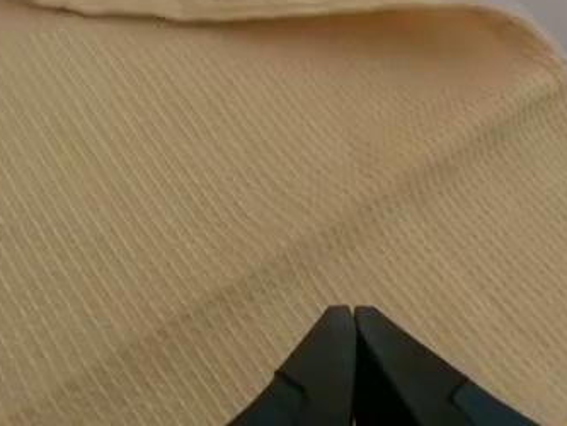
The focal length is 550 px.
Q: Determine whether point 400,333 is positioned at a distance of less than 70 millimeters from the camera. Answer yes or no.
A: no
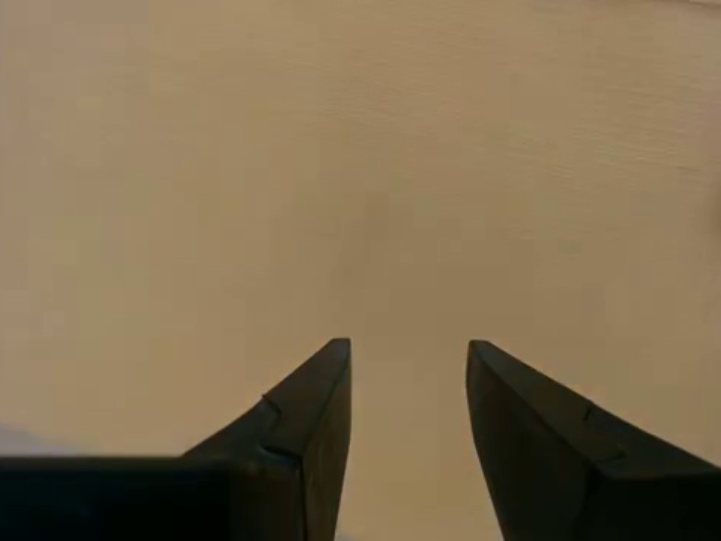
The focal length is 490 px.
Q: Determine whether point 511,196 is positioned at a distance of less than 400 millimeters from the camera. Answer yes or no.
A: yes
